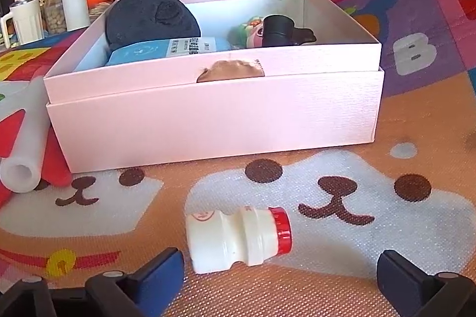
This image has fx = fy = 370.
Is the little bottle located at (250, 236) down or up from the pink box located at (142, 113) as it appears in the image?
down

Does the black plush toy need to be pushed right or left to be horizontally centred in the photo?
right

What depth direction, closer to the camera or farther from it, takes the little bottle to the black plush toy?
farther

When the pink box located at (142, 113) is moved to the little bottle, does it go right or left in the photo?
right

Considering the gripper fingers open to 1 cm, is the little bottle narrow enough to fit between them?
nope

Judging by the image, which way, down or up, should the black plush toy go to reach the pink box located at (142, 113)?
down

